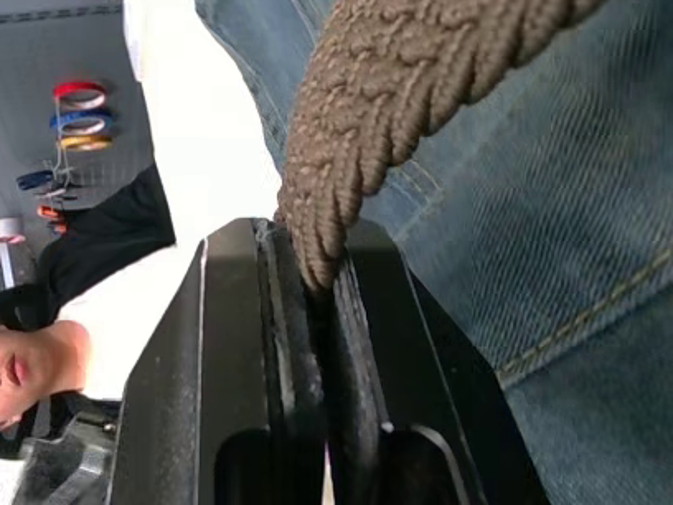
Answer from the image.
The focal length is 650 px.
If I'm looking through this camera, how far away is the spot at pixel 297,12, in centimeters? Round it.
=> approx. 25 centimeters
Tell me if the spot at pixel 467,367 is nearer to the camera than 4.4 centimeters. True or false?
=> false
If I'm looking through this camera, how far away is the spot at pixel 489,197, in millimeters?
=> approx. 140 millimeters
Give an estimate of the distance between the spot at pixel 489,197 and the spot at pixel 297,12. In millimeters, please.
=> approx. 143 millimeters
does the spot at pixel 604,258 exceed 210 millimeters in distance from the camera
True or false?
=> false
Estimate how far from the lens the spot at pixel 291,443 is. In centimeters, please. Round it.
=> approx. 6 centimeters
